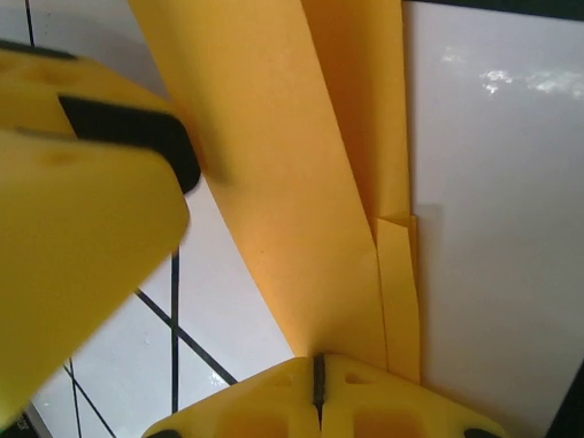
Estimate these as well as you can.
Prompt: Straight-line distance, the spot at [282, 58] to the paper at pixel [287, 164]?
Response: I get 0.017 m.

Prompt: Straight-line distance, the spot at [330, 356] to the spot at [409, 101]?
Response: I get 0.050 m.

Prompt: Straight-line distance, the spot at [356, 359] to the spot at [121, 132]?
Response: I get 0.060 m.

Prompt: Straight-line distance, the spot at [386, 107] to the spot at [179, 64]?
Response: I get 0.040 m.

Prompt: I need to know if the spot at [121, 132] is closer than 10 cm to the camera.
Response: yes

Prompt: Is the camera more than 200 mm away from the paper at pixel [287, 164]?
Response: no

